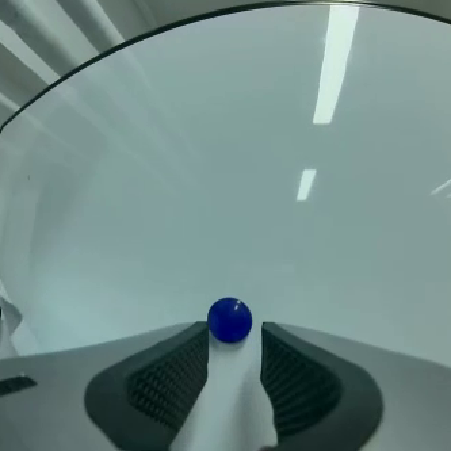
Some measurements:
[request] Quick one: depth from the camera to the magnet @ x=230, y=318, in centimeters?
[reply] 12.0 cm
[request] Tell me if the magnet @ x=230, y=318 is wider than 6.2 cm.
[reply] no
